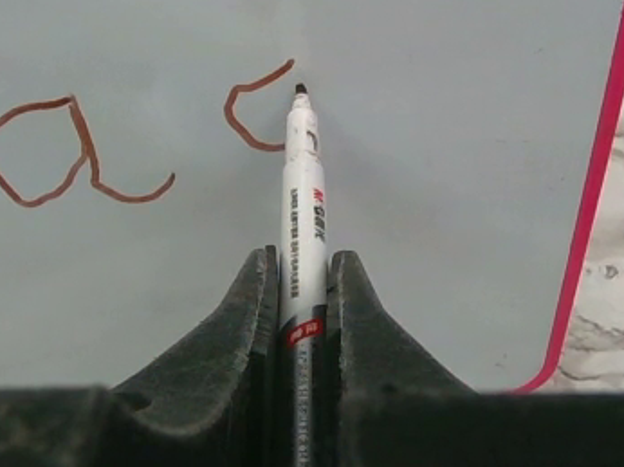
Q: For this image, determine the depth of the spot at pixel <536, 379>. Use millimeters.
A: It's about 286 mm away.
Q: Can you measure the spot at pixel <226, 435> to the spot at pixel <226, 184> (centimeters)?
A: roughly 14.8 cm
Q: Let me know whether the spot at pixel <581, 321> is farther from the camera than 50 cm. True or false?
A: false
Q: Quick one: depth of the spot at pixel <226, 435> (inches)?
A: Around 2.6 in.
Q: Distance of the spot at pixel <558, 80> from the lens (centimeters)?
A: It's about 19.5 cm away.
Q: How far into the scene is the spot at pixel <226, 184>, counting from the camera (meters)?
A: The camera is 0.209 m from the spot at pixel <226, 184>.
